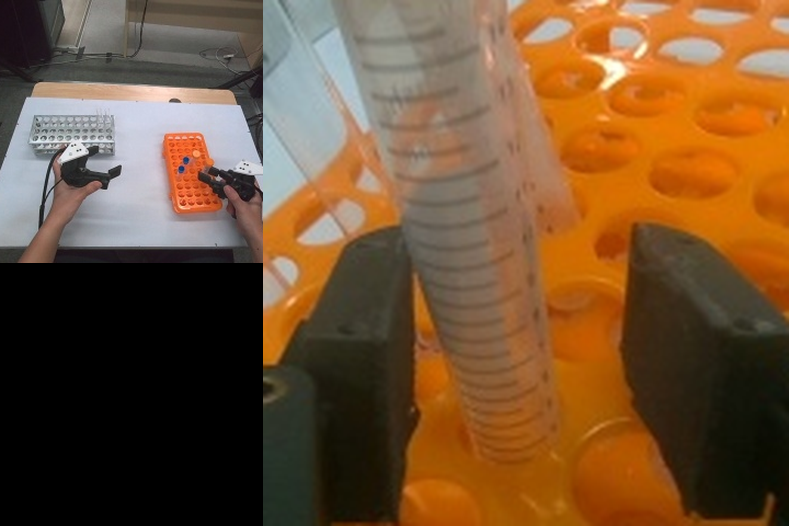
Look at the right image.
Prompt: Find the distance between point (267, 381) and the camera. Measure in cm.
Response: Roughly 6.8 centimetres.

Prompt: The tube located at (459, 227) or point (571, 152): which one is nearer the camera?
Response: The tube located at (459, 227) is nearer.

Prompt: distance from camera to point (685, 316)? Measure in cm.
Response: I'd estimate 8.1 centimetres.

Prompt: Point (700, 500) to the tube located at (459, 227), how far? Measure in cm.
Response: ~4.2 centimetres

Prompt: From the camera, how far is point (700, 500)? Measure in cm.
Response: I'd say 8.0 centimetres.

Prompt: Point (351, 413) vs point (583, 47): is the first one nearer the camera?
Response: yep

